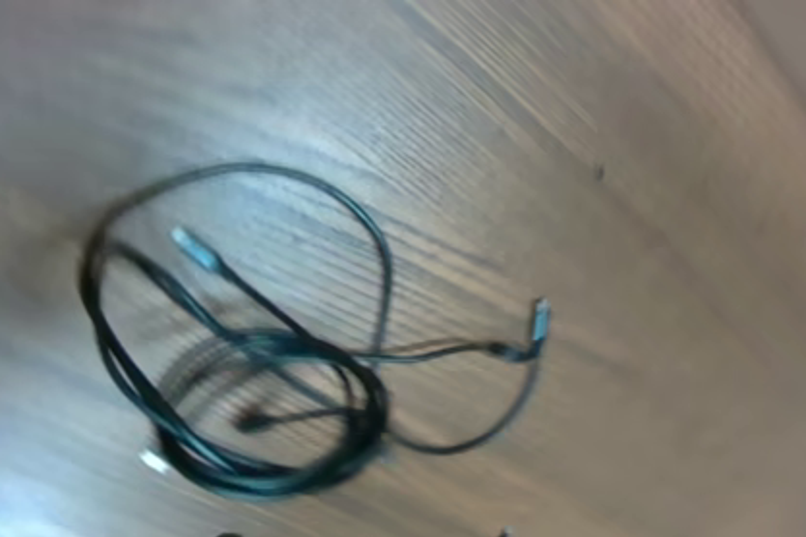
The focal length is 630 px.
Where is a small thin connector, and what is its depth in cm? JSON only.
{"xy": [190, 242], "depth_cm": 36.0}
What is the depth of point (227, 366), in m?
0.39
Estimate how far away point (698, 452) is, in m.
0.56
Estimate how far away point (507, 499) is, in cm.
49.8
